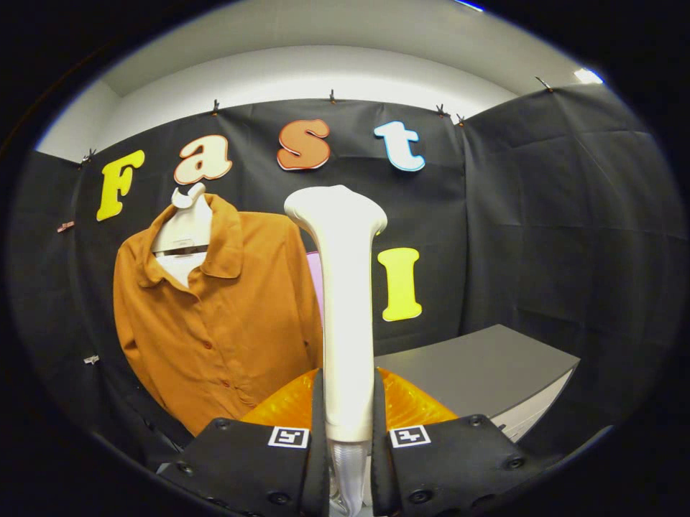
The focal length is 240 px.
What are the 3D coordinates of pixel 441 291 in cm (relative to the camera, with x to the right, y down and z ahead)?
(42.6, 16.3, 96.8)

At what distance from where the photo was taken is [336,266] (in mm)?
131

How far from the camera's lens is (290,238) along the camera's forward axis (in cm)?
41.1

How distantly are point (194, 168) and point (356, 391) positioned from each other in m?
0.97

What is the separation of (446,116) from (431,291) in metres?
1.07

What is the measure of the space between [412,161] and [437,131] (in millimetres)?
299

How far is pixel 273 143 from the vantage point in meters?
0.79

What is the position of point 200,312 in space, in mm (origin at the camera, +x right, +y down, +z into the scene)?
(-256, 106, 348)

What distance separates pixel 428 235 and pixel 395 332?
1.594ft

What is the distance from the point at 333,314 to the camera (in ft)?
0.40

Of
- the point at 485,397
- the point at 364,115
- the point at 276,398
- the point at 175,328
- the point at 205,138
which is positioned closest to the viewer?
the point at 276,398

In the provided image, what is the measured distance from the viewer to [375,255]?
887mm

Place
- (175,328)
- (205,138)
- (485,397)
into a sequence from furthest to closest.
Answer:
(205,138), (175,328), (485,397)

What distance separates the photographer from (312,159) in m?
0.82

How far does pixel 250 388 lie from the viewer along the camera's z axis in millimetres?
347

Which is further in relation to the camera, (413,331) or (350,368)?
(413,331)

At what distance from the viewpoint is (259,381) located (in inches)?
13.91

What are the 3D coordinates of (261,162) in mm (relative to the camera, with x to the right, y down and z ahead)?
(-316, -416, 780)

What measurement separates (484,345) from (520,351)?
10.4cm

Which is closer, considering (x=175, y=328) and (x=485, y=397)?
(x=485, y=397)

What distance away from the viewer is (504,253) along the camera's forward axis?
2.818 feet

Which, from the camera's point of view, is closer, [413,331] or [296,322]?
[296,322]

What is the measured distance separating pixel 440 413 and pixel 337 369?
5.9cm
